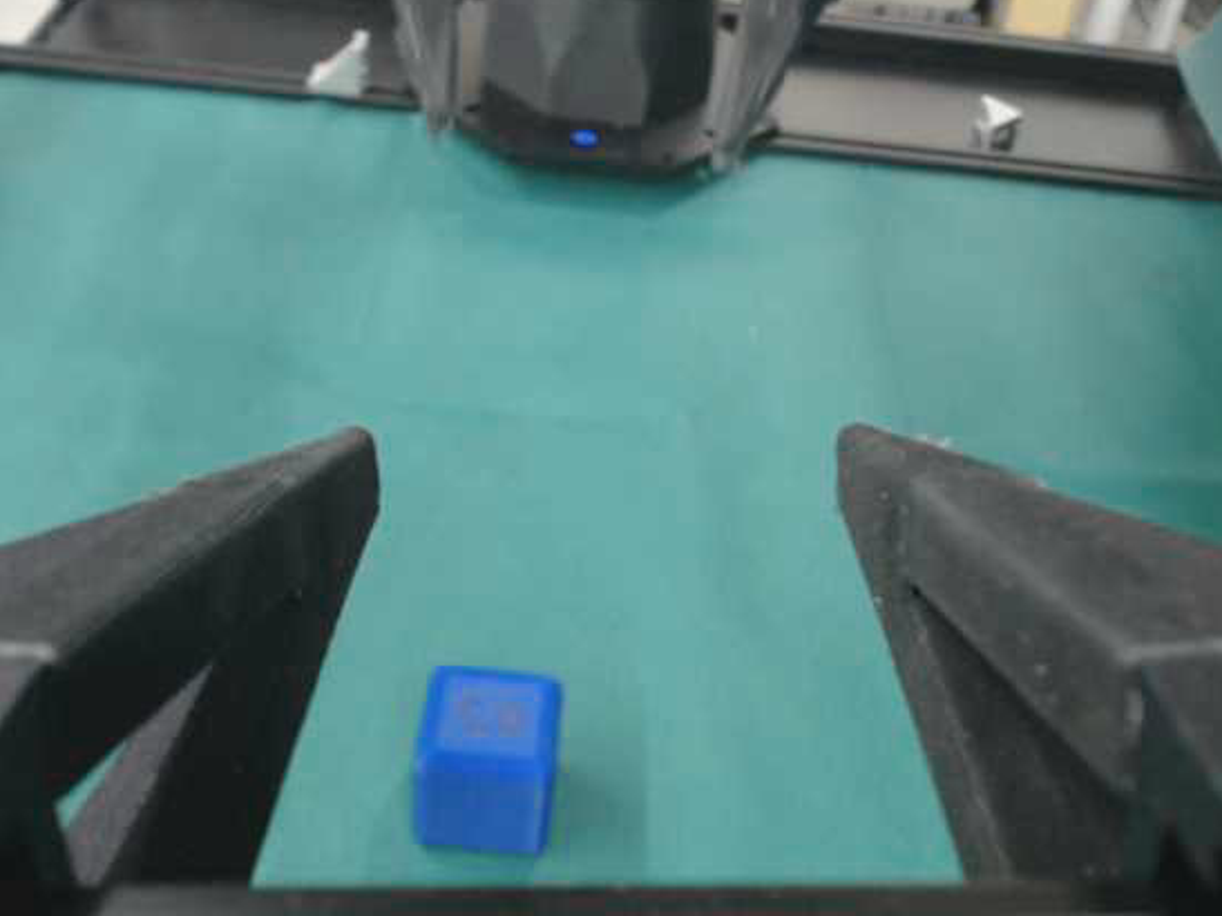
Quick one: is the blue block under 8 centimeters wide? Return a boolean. True
